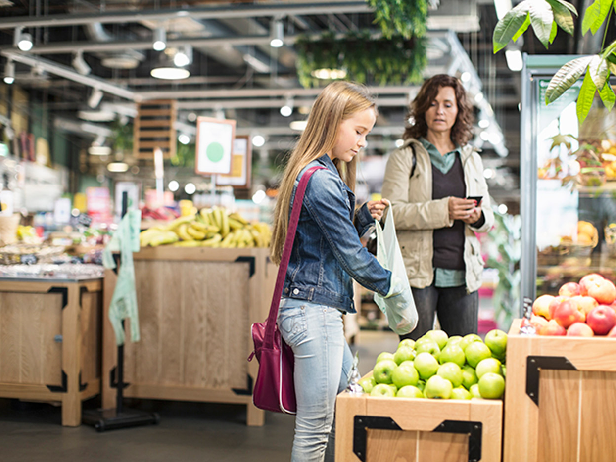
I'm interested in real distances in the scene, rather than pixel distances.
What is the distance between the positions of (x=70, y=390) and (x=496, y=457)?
3.01 metres

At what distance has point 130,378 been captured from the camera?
4379 millimetres

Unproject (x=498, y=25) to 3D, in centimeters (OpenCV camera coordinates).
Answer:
(53, -57, 187)

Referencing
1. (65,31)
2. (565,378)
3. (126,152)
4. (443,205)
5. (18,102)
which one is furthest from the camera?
(126,152)

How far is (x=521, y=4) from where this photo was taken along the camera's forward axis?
1.86 m

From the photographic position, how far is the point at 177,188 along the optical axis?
2148cm

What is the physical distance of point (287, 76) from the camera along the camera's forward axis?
45.7 feet

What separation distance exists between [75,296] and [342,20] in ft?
26.6

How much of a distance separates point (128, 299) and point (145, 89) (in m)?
11.3

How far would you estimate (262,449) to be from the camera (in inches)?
144

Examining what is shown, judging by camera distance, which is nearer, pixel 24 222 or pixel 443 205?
pixel 443 205

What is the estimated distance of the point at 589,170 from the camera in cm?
389

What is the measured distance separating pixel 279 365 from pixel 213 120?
11.5ft

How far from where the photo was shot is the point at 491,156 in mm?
24337

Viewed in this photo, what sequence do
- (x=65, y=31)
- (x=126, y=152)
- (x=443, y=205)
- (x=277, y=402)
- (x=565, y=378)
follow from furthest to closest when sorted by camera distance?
(x=126, y=152) → (x=65, y=31) → (x=443, y=205) → (x=277, y=402) → (x=565, y=378)

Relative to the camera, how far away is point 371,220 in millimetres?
2468

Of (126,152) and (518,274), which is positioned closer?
(518,274)

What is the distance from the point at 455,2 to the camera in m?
7.81

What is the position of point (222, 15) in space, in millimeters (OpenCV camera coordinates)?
(-962, -2427, 7566)

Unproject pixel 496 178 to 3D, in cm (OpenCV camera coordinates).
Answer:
(679, -190, 2427)

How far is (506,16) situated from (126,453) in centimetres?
287

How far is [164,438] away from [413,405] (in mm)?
2396

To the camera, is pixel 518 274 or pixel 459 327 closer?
pixel 459 327
